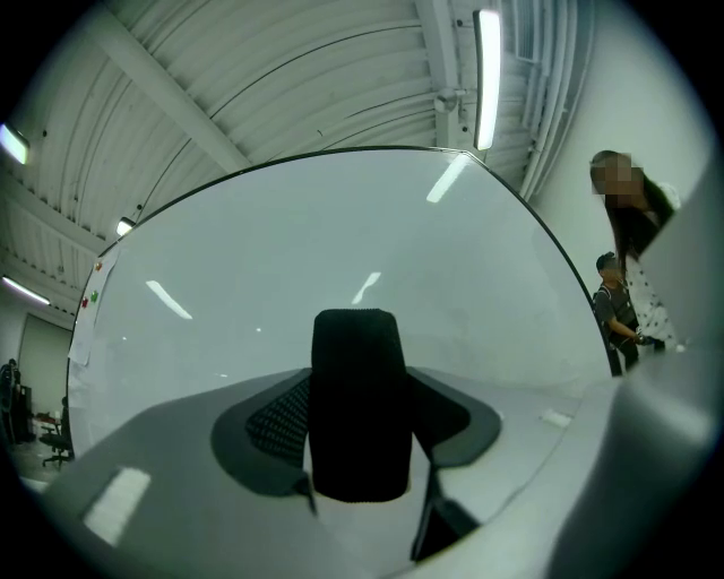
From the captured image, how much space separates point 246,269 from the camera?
0.474 feet

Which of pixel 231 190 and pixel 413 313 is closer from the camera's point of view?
pixel 413 313

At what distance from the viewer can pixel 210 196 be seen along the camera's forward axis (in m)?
0.199

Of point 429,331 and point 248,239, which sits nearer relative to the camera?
point 429,331

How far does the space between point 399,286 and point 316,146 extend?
1399 mm

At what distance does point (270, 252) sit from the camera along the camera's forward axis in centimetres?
15.3

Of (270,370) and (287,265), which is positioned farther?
(287,265)

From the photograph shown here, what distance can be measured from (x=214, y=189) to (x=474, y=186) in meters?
0.436

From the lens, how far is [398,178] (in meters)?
0.216

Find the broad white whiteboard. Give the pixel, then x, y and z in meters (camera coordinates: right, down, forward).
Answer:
(338, 238), at (-0.021, -0.050, 0.163)

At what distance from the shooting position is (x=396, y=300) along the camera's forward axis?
0.137m

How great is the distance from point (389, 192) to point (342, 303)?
15.7 centimetres

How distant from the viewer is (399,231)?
17.0 centimetres

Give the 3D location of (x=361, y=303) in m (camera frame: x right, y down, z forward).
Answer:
(0.001, 0.012, 0.135)

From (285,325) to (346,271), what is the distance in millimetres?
67

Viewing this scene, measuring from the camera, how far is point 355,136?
1.012 m

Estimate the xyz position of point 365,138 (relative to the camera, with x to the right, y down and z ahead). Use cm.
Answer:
(4.4, -113.4, 104.4)

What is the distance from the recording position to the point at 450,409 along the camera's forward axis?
0.214 ft
